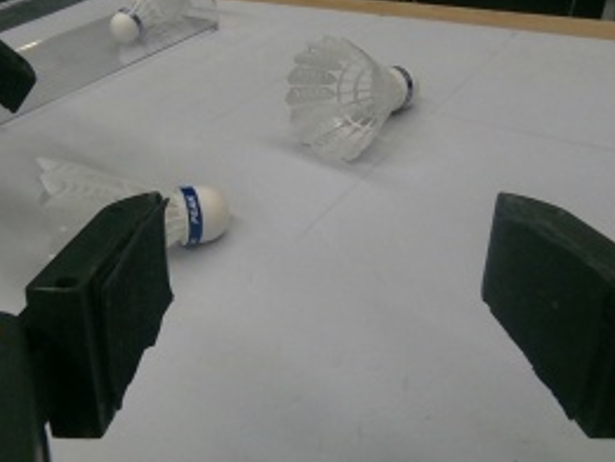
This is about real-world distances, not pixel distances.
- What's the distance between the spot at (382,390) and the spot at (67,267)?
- 4.7 in
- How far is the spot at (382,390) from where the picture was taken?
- 6.6 in
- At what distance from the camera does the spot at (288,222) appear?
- 9.4 in
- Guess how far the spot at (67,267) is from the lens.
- 2.9 in
